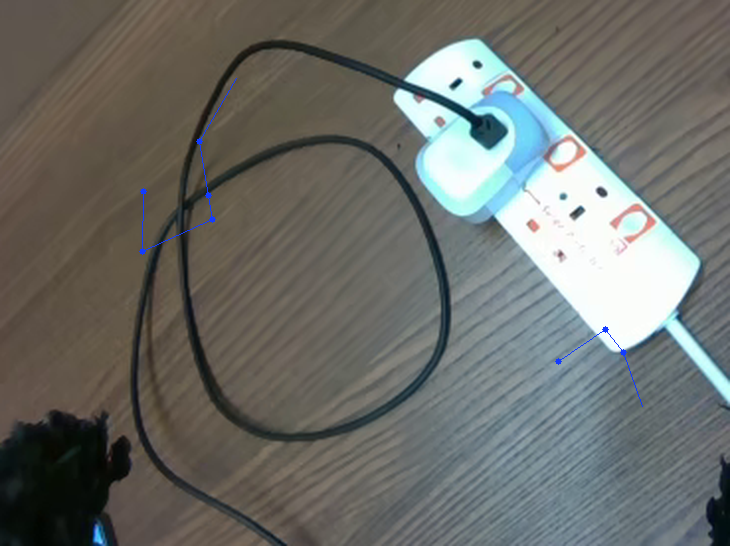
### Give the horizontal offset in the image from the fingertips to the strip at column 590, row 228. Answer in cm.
Right 8.8 cm.

